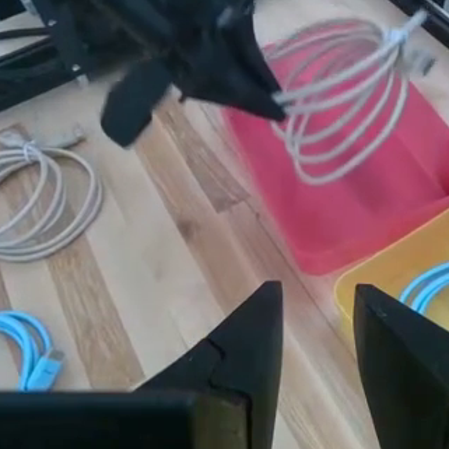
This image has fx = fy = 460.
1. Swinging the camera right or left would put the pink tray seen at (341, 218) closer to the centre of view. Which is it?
Right.
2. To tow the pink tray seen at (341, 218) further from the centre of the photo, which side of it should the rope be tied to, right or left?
Right.
